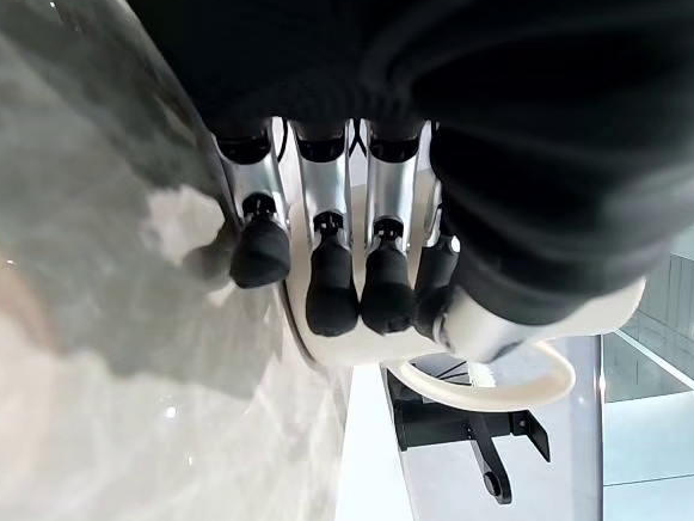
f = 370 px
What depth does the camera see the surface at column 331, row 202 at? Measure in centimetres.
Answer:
13.1cm
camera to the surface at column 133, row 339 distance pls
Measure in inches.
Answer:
2.7in
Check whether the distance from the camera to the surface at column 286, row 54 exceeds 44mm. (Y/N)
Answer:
Y
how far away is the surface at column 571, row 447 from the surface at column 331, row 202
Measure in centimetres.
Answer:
63.7cm
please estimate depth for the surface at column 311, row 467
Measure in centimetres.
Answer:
15.1cm
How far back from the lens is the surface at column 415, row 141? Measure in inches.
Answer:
4.5in
